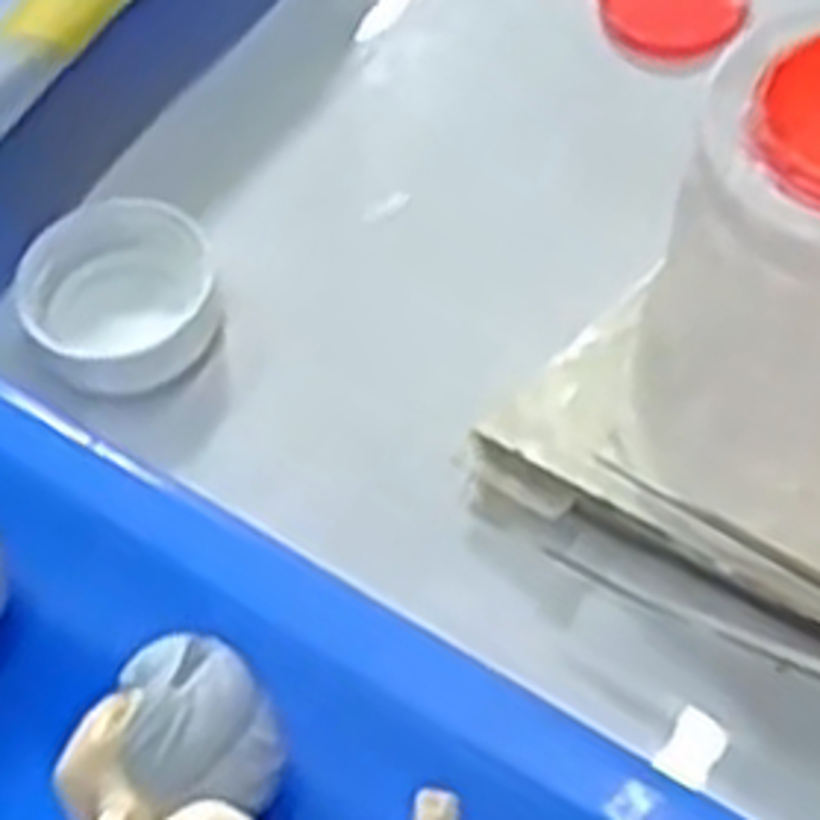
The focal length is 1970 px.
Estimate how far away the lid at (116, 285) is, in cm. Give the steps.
Edges: (10, 295), (221, 296)
Actual size ≈ 3.3 cm
Apparent size = √((221 − 10)² + (296 − 295)²) = 211 px
Distance = focal length × actual size ÷ apparent size = 1970 × 3.3 ÷ 211 = 30.8 cm
